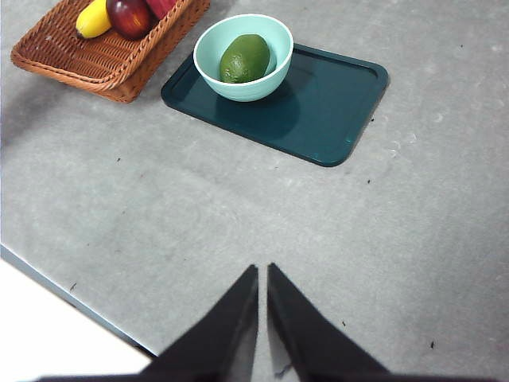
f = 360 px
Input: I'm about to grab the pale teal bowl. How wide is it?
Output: The pale teal bowl: about 0.121 m.
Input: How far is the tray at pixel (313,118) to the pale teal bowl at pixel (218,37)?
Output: Around 0.163 m, point to point.
